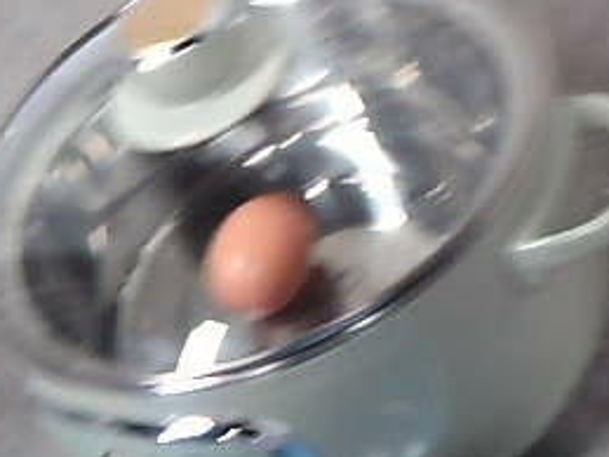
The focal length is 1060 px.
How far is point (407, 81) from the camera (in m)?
0.454
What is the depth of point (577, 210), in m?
0.366
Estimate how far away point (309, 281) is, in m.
0.485
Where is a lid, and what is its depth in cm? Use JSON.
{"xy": [358, 78], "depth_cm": 47.0}
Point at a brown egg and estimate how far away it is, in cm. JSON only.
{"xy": [259, 250], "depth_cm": 43.6}
